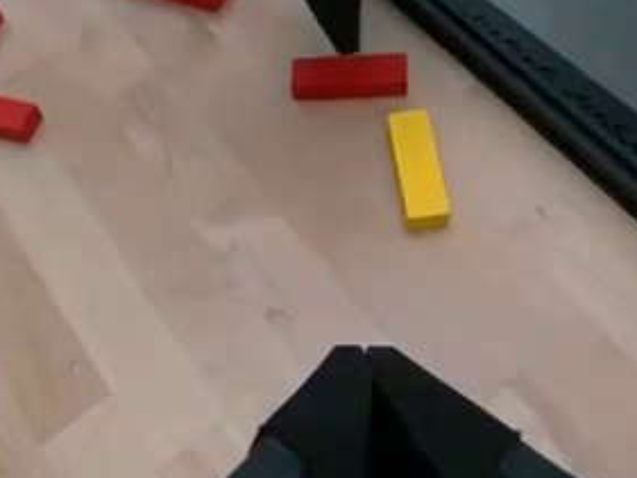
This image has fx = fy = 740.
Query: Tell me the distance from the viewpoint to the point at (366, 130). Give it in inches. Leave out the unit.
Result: 18.9
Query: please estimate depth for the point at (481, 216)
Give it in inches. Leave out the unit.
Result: 17.5
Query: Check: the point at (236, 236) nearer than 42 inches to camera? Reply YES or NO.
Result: YES.
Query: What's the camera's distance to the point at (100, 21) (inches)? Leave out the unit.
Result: 21.3
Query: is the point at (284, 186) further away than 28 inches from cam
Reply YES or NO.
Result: NO.
